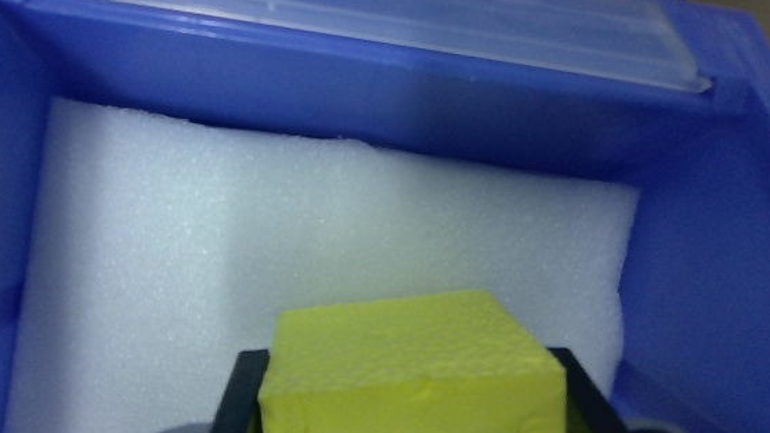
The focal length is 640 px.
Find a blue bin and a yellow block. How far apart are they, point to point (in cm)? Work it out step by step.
Blue bin: at (202, 24), depth ≈ 14.6 cm
Yellow block: at (433, 388), depth ≈ 12.7 cm
Gap in the image plane ≈ 9.1 cm
Depth gap = 14.6 − 12.7 = 1.9 cm
Total distance = √(gap in the image plane² + depth gap²) = √(9.1² + 1.9²) = 9.3 cm
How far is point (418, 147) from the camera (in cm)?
19.0
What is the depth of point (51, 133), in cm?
17.8
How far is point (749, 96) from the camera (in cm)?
15.2
